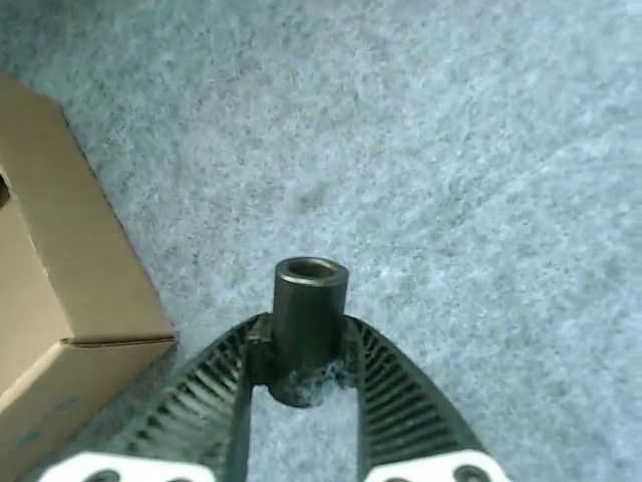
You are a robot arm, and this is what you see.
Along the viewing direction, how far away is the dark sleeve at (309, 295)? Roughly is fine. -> ~105 millimeters
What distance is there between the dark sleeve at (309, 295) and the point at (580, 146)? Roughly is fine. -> ~98 millimeters
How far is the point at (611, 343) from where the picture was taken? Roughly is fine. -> ~129 millimeters
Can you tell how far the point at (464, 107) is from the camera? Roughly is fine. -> ~154 millimeters
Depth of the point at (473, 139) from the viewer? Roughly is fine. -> ~152 millimeters
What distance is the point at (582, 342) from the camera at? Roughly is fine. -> ~132 millimeters
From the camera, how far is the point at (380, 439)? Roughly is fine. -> ~83 millimeters
